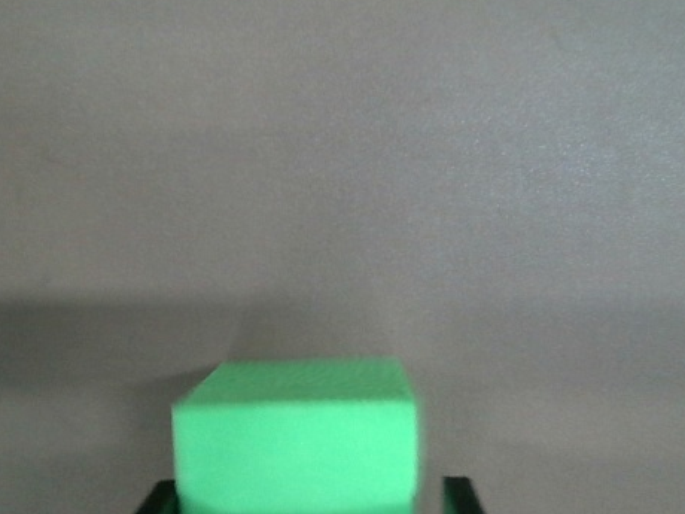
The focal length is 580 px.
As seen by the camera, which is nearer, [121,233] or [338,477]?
[338,477]

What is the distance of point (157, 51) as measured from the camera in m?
0.195

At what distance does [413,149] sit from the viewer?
0.196 m

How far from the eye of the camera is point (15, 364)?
0.645 feet

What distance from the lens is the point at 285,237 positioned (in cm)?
19.5

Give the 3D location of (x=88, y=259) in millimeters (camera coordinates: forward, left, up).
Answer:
(195, 86, -1)

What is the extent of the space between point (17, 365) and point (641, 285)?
21.7 centimetres

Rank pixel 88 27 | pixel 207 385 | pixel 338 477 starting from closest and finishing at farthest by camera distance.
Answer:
1. pixel 338 477
2. pixel 207 385
3. pixel 88 27

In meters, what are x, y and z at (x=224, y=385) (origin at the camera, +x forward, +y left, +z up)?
(0.162, 0.033, -0.036)

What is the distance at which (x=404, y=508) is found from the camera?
0.458 feet

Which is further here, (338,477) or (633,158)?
(633,158)

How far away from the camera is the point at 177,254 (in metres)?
0.195

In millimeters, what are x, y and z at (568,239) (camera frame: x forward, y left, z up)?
(197, -78, 6)

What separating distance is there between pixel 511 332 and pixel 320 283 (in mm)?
68

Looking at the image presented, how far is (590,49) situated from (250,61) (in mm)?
114

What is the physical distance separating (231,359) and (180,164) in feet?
0.222

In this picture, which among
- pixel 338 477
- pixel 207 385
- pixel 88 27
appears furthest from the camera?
pixel 88 27

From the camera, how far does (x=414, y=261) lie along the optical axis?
19.6cm

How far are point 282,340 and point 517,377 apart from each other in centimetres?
8.3

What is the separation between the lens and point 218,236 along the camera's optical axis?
195 millimetres

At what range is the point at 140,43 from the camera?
0.195 metres

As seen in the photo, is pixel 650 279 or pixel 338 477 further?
pixel 650 279

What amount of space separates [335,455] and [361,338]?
6.1 centimetres
